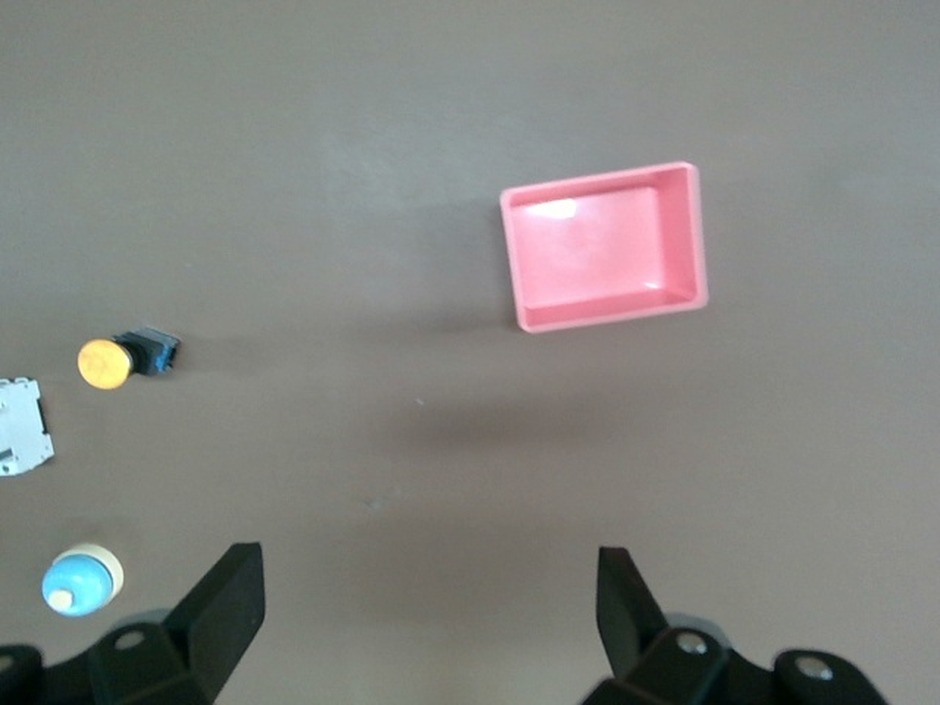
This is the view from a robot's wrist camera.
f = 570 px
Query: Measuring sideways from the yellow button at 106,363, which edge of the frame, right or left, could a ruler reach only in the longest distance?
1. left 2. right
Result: 2.
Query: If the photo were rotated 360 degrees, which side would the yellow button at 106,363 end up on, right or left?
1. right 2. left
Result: 2.
